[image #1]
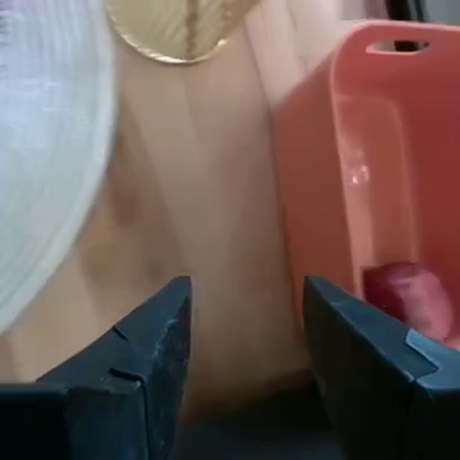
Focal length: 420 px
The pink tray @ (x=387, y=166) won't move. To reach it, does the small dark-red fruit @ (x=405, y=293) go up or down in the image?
up
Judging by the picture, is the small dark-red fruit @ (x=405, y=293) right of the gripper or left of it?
right
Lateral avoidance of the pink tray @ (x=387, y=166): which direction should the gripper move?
left
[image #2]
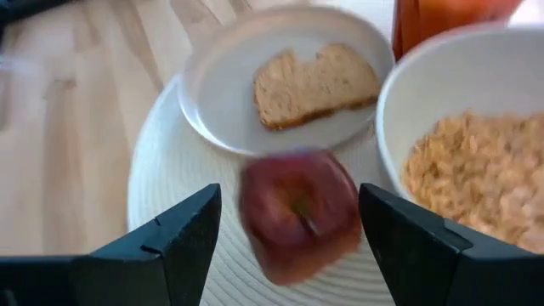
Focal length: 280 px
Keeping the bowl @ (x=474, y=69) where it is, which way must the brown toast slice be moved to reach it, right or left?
right
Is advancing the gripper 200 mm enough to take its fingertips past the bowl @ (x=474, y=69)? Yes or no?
Yes.
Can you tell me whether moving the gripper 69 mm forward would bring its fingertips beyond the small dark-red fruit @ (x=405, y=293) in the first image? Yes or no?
No.
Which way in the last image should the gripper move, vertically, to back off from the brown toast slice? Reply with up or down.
down
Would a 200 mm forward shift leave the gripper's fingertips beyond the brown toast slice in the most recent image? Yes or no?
Yes.
